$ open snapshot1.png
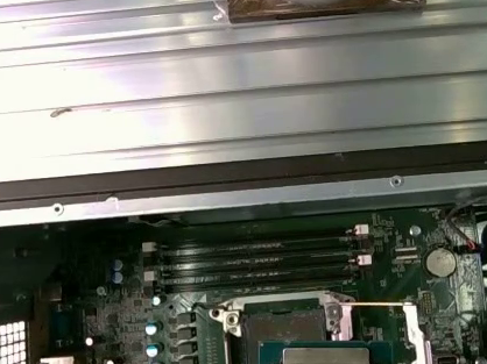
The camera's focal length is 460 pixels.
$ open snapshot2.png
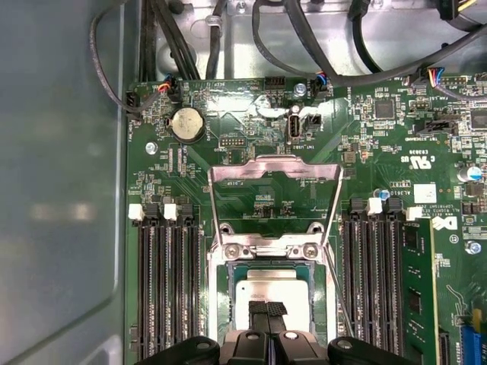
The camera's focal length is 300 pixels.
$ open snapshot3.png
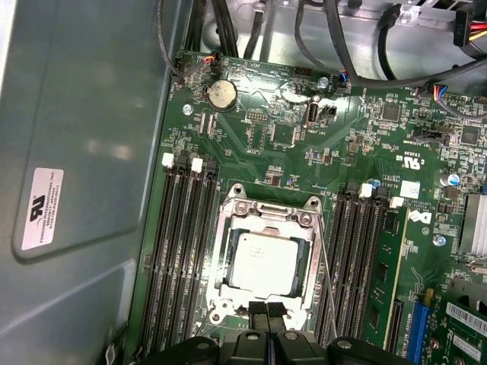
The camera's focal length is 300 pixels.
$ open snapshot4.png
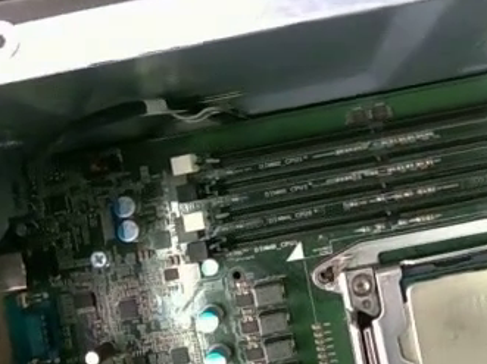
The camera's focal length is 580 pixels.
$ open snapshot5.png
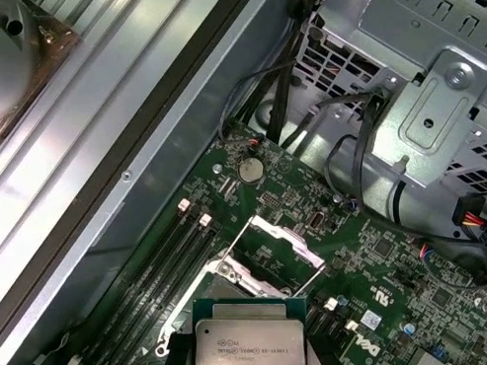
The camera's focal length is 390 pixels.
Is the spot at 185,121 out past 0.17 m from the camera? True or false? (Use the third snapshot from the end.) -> True.
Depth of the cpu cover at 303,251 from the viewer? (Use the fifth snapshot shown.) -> I'd say 0.269 m.
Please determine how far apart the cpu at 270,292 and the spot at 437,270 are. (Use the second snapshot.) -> Best guess: 0.102 m.
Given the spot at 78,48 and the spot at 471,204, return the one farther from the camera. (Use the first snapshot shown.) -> The spot at 78,48 is more distant.
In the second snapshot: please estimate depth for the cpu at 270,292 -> Depth: 0.172 m.
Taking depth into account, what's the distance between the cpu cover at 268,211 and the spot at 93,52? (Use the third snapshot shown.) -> Around 0.140 m.
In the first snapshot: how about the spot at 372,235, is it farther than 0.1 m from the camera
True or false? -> True.
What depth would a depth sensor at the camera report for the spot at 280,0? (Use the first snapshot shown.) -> 0.374 m, roughly.
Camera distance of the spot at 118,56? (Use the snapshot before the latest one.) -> It's roughly 0.072 m from the lens.
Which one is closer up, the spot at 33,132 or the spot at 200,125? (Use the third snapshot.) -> The spot at 33,132.
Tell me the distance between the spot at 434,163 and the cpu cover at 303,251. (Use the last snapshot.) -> The distance is about 0.099 m.
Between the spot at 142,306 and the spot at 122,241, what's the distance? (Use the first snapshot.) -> Close to 0.049 m.
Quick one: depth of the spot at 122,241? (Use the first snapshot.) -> The spot at 122,241 sits about 0.344 m away.
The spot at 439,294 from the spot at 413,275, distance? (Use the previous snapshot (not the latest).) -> About 0.011 m, straight-line.
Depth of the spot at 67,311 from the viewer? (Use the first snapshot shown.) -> It's roughly 0.338 m from the lens.
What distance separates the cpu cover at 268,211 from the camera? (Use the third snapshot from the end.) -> That's 0.213 m.
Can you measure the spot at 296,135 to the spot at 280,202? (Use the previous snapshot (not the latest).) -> About 0.025 m.
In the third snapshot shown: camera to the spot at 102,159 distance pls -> Approximately 0.150 m.
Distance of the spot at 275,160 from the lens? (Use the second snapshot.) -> Looks like 0.128 m.
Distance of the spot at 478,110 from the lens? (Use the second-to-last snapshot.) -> Looks like 0.207 m.
